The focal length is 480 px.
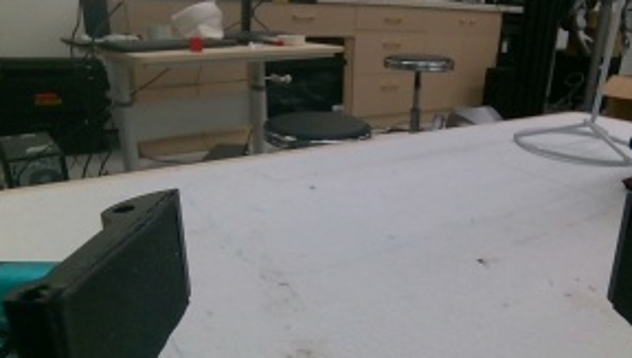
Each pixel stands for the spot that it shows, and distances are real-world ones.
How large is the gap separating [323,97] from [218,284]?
7.335ft

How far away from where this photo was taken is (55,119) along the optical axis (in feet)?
6.59

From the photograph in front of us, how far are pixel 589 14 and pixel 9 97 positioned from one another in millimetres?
2887

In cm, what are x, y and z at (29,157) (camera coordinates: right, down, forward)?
(-77.5, -5.9, 135.0)

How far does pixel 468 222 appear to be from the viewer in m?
0.34

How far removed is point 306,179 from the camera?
427 millimetres

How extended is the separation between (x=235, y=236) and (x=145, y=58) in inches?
44.33

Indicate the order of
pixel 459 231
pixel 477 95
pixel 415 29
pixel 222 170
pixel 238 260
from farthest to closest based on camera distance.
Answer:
pixel 477 95, pixel 415 29, pixel 222 170, pixel 459 231, pixel 238 260

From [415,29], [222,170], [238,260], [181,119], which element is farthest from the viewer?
[415,29]

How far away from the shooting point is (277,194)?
38.5 cm

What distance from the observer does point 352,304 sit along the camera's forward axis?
0.24 metres

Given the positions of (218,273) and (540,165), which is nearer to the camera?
(218,273)

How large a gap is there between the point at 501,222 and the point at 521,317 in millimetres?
125

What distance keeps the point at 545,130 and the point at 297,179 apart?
1.189 feet

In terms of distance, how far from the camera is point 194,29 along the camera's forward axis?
167.7cm

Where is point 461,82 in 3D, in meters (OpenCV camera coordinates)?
(0.889, -0.587, 2.847)

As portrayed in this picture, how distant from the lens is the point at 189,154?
1.98 metres

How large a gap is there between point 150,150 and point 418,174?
1.64 metres

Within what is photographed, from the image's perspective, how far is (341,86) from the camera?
246.7 centimetres

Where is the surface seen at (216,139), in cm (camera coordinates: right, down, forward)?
(-40.7, -16.2, 200.5)

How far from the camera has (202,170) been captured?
442 millimetres

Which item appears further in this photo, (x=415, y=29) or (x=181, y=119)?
(x=415, y=29)

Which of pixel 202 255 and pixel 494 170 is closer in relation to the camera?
pixel 202 255
